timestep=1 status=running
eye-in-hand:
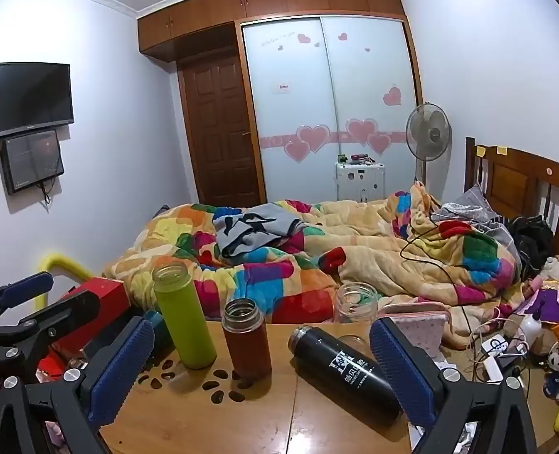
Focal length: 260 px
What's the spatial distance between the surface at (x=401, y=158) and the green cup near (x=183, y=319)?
Best guess: 2.3 m.
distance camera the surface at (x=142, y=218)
The depth is 2.0 m.
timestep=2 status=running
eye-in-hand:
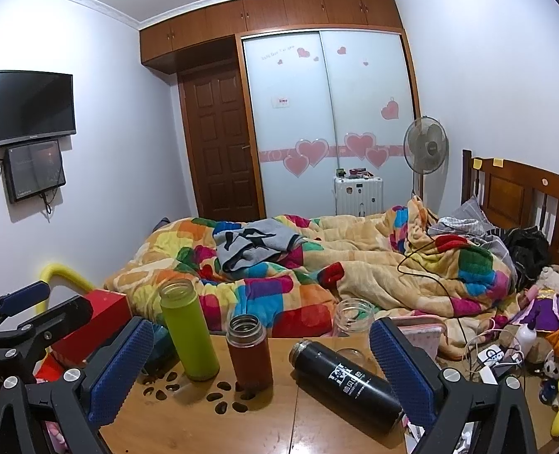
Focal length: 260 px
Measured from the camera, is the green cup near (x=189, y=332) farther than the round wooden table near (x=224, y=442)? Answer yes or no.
yes
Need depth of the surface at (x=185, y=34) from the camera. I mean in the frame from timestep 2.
Maybe 1.8 m.
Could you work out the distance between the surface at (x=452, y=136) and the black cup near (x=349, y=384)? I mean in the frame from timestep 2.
I'd say 1.9 m.
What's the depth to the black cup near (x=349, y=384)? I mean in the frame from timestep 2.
Its depth is about 0.3 m.
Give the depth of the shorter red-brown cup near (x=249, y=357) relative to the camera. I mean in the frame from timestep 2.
Estimated at 0.3 m.
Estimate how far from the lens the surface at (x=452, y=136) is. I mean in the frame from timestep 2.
Roughly 1.5 m.
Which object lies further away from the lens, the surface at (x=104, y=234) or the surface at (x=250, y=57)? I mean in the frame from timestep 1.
The surface at (x=250, y=57), by depth.
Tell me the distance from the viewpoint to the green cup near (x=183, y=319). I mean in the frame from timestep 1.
I'd say 0.3 m.
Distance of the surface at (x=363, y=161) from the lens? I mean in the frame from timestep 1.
1.8 m or so.
